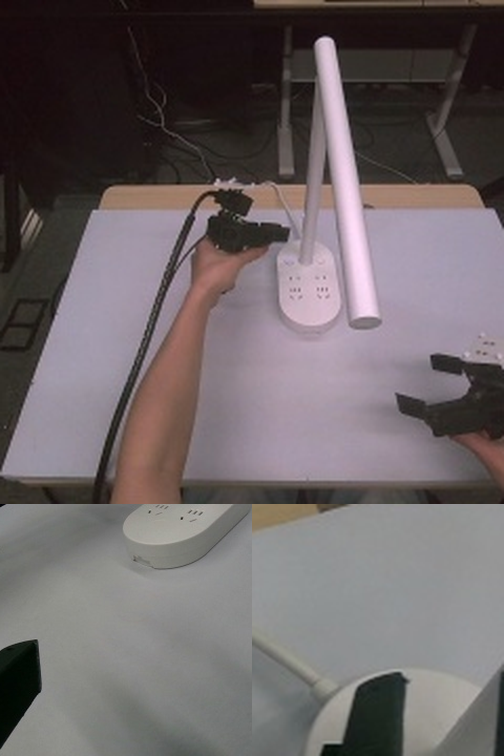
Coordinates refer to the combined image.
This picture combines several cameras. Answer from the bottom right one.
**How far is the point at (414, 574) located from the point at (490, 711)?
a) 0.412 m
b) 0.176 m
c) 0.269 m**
b

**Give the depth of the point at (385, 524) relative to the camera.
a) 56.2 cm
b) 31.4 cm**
b

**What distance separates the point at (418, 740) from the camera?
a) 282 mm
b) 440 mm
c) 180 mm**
c

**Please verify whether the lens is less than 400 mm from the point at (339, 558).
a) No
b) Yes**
b

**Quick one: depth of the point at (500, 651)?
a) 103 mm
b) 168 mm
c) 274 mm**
c

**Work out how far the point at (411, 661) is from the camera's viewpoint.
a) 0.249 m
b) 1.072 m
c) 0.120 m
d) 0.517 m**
a

